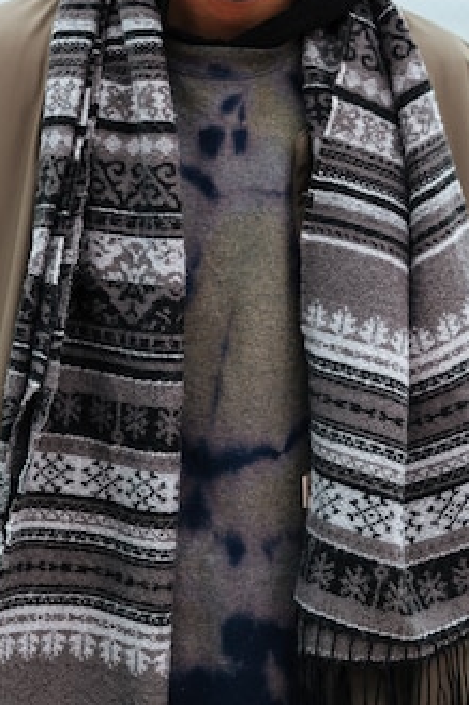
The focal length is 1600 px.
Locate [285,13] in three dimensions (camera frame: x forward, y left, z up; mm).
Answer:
(1725, -56, 367)

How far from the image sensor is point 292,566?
1.73 m

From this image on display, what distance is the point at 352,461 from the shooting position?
5.47 feet

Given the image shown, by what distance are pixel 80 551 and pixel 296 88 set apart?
0.55 metres

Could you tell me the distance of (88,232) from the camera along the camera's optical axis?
1668mm

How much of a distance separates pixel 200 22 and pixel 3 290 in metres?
0.37

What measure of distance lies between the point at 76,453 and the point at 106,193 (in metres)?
0.28

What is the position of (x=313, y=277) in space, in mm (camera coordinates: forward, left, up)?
(1677, -83, 79)

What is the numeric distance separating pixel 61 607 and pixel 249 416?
11.2 inches

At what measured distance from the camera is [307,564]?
1694 millimetres

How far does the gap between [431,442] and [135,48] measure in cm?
52

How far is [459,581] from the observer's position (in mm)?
1735

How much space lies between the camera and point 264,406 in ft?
5.58

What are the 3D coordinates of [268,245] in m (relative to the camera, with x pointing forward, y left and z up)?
(1.70, -0.04, 0.11)

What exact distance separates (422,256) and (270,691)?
490 millimetres

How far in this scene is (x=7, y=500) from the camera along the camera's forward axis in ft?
5.54

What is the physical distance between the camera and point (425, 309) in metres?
1.72

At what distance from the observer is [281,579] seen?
5.68 feet
